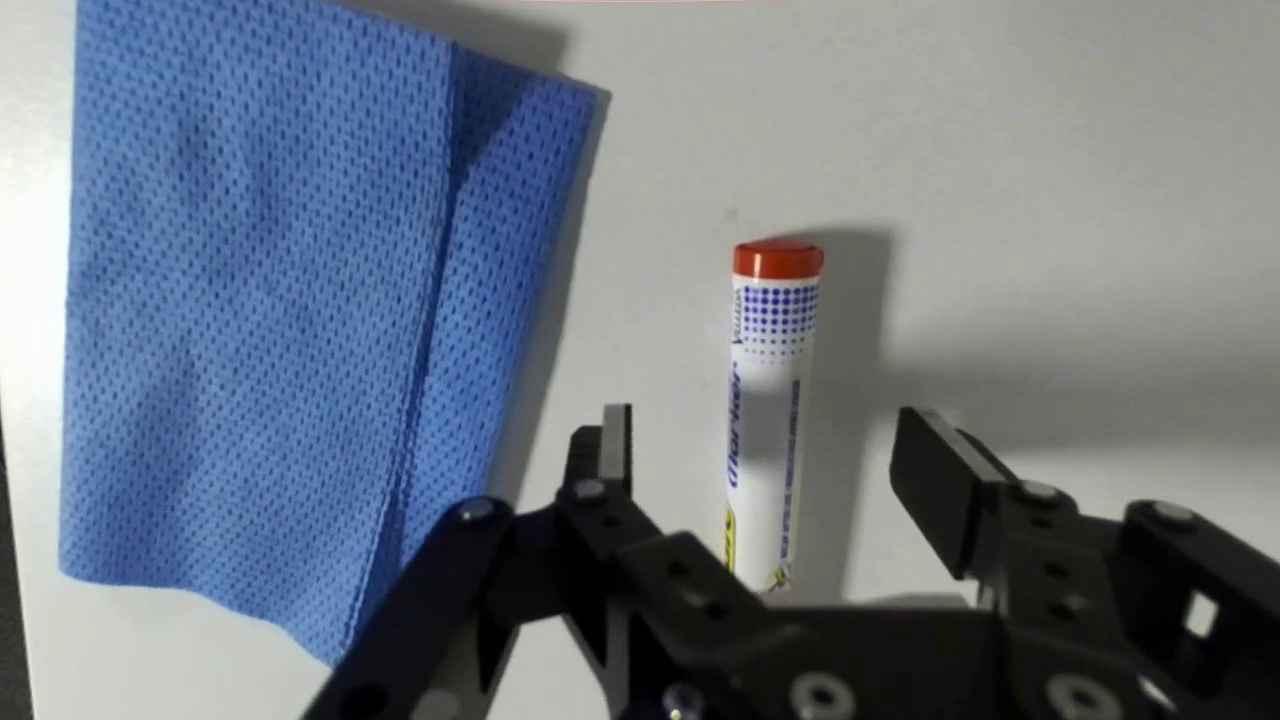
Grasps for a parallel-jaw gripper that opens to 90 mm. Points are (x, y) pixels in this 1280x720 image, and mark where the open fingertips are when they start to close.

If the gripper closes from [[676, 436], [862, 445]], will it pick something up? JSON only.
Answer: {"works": true}

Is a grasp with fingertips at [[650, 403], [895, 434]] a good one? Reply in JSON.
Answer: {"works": true}

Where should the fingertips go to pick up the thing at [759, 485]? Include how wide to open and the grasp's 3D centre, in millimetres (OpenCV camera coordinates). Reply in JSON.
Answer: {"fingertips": [[688, 426], [849, 439]], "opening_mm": 41, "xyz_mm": [32, 18, 191]}

